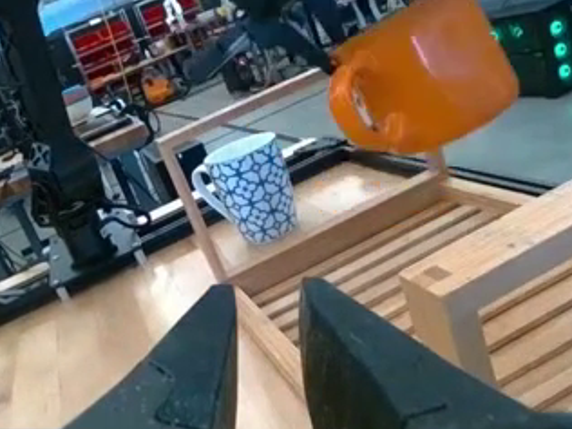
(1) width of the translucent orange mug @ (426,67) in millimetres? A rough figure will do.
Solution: 126 mm
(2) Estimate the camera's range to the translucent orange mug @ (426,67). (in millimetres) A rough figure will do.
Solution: 399 mm
